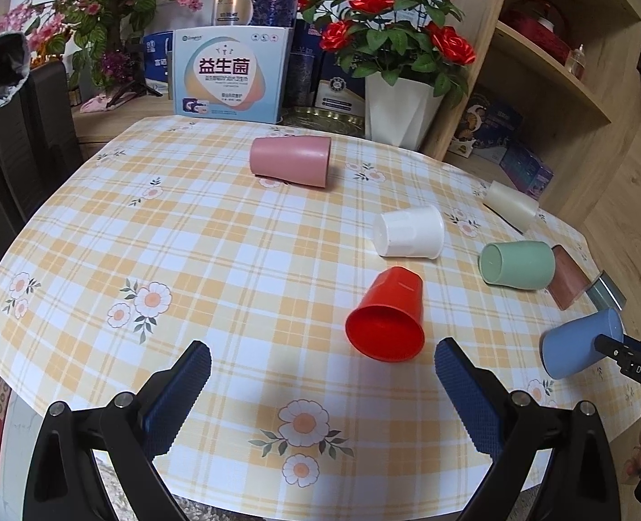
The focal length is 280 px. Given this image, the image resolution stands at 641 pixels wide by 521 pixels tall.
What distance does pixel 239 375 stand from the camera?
19.8 cm

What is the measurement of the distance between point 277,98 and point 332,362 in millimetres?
554

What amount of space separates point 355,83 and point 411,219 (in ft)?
1.847

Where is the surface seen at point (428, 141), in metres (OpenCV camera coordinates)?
(0.232, -0.254, 0.524)

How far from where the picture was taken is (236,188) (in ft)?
1.145

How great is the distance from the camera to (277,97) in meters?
0.533

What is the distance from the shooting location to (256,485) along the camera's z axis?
143mm

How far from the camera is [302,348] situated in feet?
0.735

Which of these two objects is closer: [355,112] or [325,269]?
[325,269]

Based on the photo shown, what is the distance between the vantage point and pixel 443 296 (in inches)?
11.48

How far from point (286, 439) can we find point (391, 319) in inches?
5.36

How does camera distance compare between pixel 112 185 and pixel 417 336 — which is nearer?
pixel 417 336

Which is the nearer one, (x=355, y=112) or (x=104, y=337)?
(x=104, y=337)

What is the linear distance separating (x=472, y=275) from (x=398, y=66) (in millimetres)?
352

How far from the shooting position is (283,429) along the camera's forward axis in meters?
0.177

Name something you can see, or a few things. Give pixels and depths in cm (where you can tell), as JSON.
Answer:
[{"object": "red cup", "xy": [389, 318], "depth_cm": 24.1}, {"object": "blue cup", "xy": [578, 343]}, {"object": "table", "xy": [98, 242], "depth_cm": 24.8}]

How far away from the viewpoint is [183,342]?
0.204 metres

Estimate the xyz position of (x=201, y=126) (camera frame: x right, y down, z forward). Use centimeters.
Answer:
(-23.7, -26.7, 47.1)
